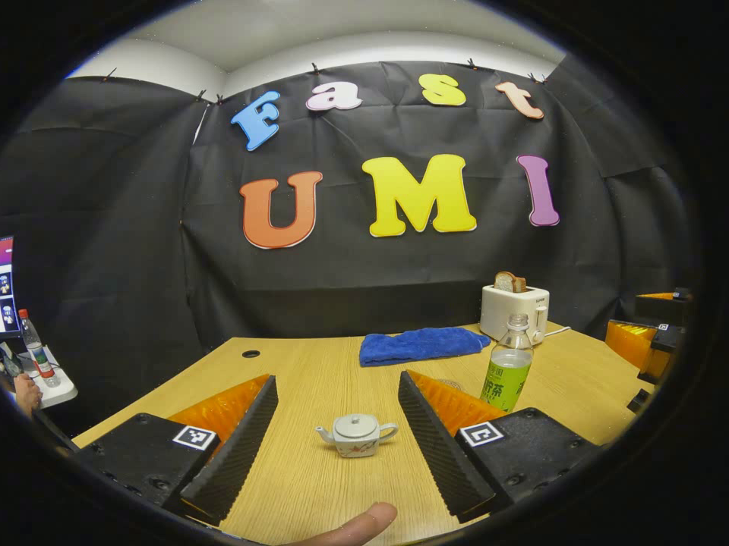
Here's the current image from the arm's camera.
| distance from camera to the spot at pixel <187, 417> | 3 inches |
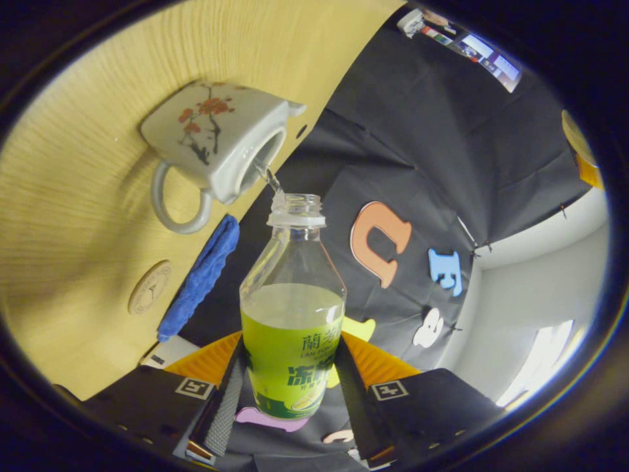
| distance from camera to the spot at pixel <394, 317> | 32 inches |
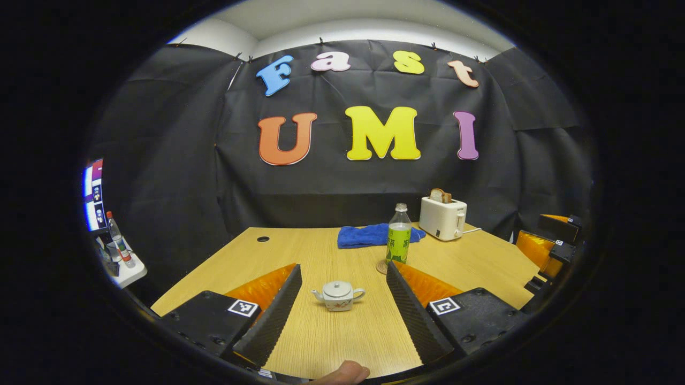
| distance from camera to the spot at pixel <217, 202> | 30 inches |
